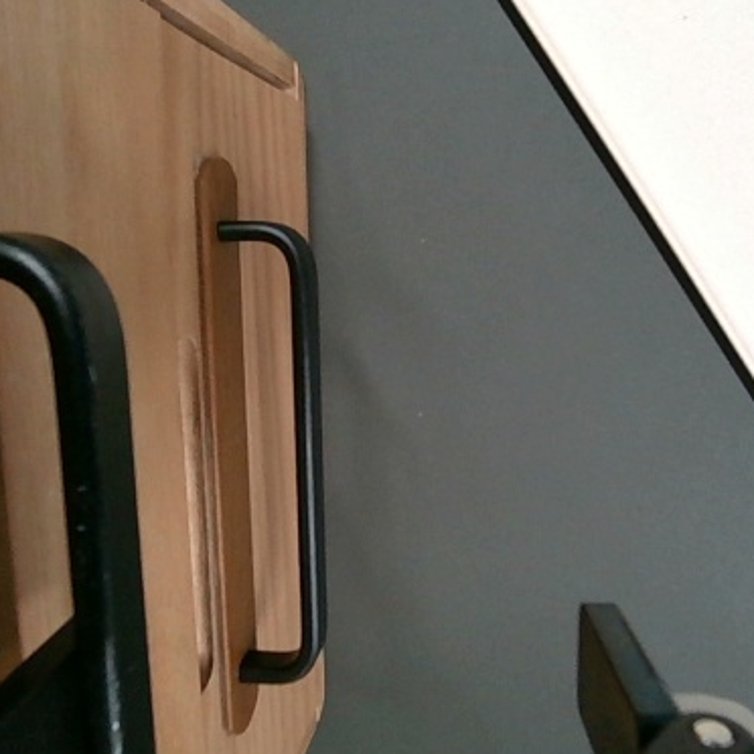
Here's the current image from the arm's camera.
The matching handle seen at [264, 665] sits 0.15 m from the gripper's fingertips.
